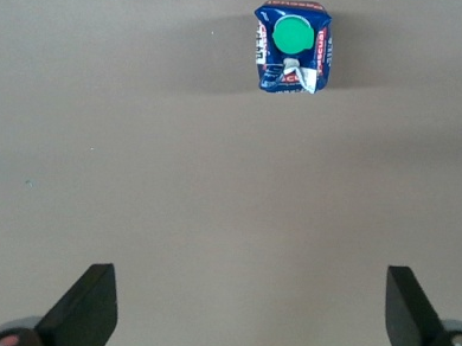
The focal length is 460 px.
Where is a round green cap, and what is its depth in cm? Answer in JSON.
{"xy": [293, 31], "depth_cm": 39.3}
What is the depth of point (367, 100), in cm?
59.6
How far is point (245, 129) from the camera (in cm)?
60.9
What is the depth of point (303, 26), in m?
0.391
